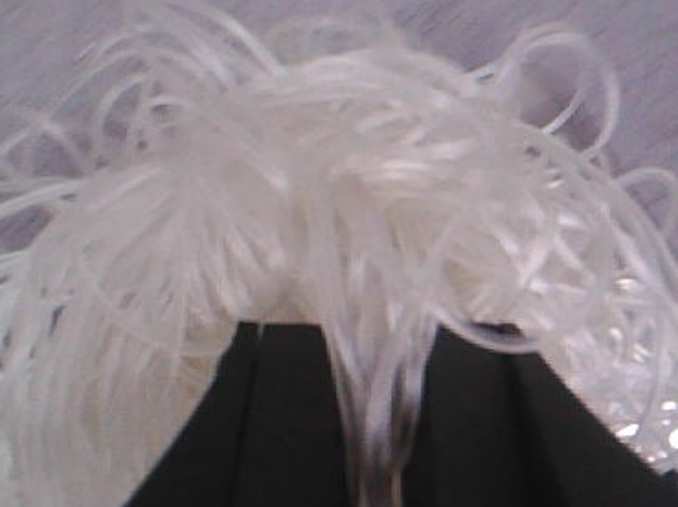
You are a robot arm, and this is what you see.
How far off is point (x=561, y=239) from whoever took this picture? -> 15.1 centimetres
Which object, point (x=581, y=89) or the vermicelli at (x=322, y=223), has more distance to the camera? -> point (x=581, y=89)
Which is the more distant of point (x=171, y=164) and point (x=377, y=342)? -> point (x=171, y=164)
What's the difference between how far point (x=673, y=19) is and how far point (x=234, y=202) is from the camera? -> 24.9 centimetres
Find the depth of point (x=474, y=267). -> 14.0 centimetres
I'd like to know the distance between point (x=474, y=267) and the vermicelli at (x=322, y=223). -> 2.6 centimetres
